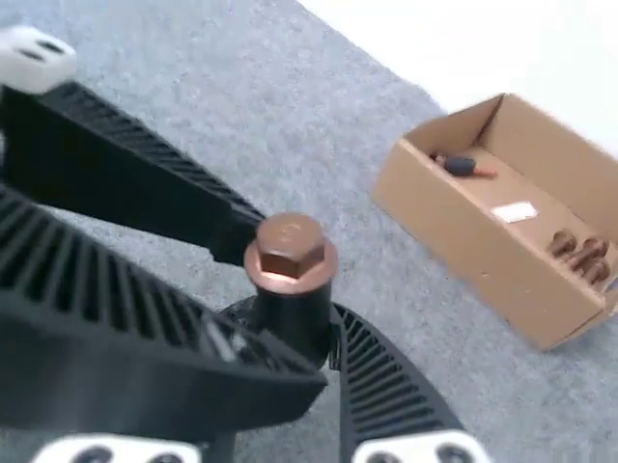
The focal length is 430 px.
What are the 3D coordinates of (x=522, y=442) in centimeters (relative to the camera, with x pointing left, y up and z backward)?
(-13.0, -13.4, -27.8)

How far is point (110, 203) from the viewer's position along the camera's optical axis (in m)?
0.103

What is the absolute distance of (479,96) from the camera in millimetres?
496

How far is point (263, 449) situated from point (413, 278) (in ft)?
0.557

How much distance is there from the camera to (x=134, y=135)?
4.09 inches

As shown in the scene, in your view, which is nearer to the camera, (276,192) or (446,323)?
(446,323)

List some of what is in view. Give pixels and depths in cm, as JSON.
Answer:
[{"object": "black sleeve", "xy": [289, 324], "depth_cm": 11.0}]

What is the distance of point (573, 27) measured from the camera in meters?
0.407

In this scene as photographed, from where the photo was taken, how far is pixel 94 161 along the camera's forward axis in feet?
0.318

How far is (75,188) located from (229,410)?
0.062 metres

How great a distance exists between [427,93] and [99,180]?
50.2 centimetres

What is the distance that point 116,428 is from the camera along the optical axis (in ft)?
0.229

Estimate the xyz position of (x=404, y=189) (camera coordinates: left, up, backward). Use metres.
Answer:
(-0.070, 0.035, -0.357)

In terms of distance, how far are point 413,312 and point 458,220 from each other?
7.7cm

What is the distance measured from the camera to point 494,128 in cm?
46.7

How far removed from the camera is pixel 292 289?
0.098 m

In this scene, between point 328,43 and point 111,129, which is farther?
point 328,43

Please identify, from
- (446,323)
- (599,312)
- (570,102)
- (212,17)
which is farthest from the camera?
(212,17)
